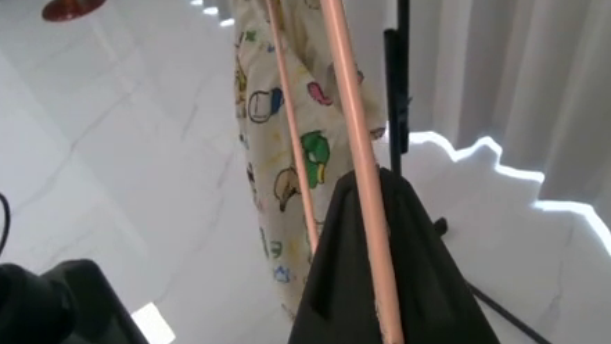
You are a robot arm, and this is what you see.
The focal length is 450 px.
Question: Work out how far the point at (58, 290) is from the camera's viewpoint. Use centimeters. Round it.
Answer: 48 cm

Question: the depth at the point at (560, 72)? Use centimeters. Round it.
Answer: 123 cm

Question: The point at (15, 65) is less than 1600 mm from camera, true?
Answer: no

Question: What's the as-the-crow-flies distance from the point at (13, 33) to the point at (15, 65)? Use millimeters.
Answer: 378 mm

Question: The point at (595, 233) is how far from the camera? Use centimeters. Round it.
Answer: 124 cm

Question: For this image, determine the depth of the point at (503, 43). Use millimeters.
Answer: 1378 mm

